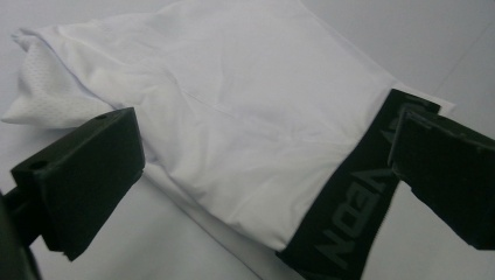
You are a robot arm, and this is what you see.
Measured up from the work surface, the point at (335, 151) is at zero inches.
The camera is six inches above the work surface.
